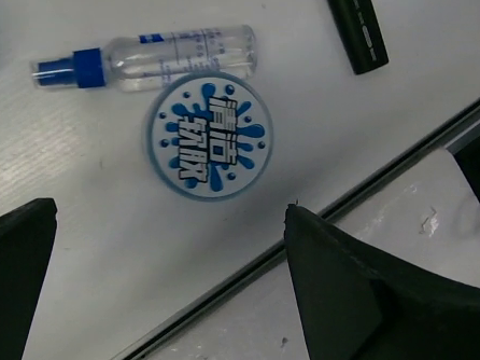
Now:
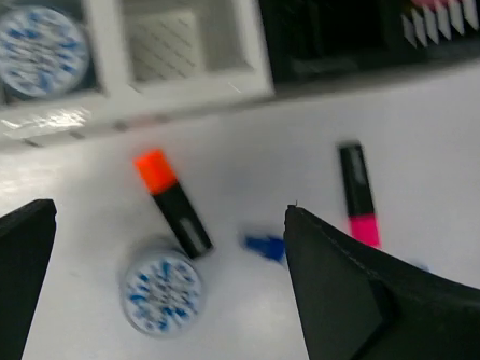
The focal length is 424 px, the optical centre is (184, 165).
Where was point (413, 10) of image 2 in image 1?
out of view
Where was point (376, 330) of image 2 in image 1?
on the gripper
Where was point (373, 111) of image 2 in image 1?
out of view
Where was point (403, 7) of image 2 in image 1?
out of view
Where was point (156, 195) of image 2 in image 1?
out of view
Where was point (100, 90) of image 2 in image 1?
out of view
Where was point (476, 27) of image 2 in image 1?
out of view
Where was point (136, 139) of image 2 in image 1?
out of view
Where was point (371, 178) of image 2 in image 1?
out of view
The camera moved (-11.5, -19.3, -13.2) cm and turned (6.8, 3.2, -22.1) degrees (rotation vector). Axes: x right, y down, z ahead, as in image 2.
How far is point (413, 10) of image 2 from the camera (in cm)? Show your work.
Match in image 1: out of view, so can't triangulate
Estimated depth ≈ 29.5 cm
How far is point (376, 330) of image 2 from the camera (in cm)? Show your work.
Match in image 1: it moves with the camera, so can't triangulate
Estimated depth ≈ 7.8 cm
